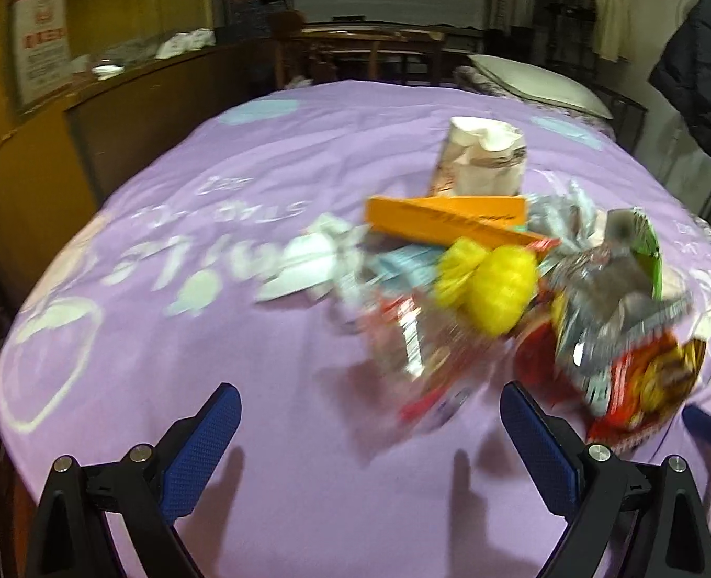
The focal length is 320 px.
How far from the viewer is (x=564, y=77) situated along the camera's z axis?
3.512ft

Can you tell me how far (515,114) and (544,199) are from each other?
1.516 ft

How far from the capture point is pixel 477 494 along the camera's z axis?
11.7 centimetres

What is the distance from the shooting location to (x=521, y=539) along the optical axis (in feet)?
0.320

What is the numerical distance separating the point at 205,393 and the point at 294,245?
10.2 cm

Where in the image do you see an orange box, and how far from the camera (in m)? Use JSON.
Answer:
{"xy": [444, 216], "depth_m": 0.161}

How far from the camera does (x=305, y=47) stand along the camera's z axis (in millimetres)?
911

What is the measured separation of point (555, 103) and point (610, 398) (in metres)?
1.456

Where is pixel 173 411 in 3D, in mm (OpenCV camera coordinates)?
(-100, 66, 146)

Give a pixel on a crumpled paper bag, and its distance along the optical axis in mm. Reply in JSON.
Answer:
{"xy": [481, 159], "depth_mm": 200}

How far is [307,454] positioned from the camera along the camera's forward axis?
0.135 metres

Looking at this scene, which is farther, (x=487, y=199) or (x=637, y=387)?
(x=487, y=199)

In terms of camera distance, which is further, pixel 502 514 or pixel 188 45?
pixel 188 45

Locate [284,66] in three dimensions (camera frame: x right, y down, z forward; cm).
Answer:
(-29.1, -87.9, 103.6)

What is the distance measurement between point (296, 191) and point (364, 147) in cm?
12.0

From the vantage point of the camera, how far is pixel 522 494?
113 mm

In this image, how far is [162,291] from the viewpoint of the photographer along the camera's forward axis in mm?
203

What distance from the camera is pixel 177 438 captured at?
7.3cm

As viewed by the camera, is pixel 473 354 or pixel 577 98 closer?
pixel 473 354
